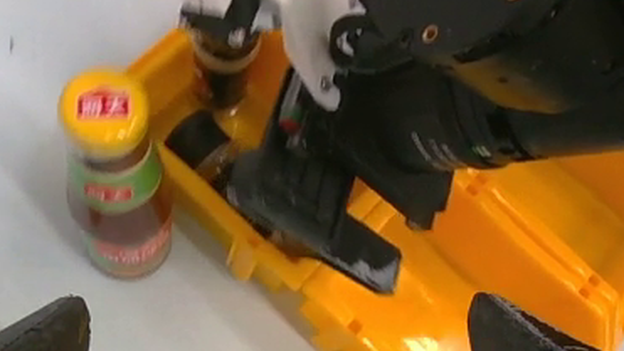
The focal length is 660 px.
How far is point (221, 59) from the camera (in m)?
0.39
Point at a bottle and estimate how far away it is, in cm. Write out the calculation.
Location: (120, 200)
Endpoints: (67, 186), (160, 163)
Span in pixels = sqrt((160 - 67)**2 + (186 - 163)**2) = 96 px
Actual span ~ 4.4 cm
Depth = focal length * actual span / span in pixels = 660 * 4.4 / 96 = 30.3 cm
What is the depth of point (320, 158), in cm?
25.9
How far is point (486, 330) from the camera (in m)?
0.14
